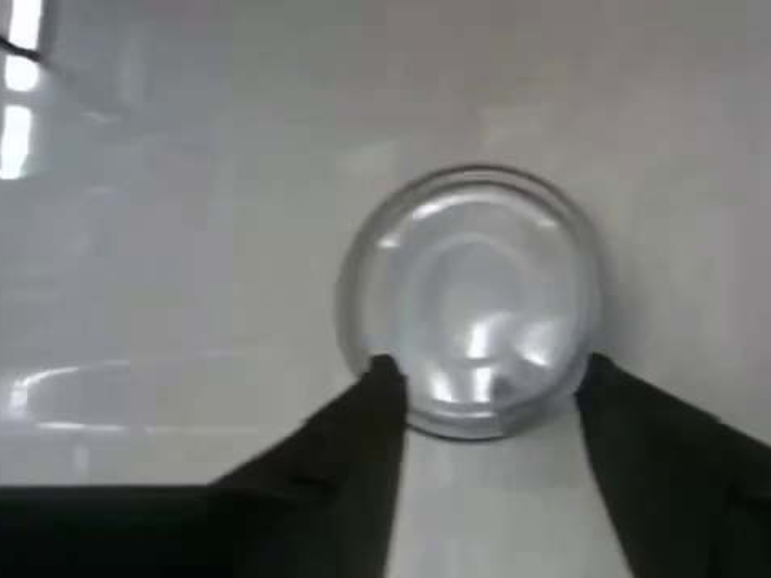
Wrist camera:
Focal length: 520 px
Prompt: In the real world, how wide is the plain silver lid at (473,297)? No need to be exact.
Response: 10 cm.

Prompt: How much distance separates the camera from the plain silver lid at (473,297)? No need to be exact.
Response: 20 cm.

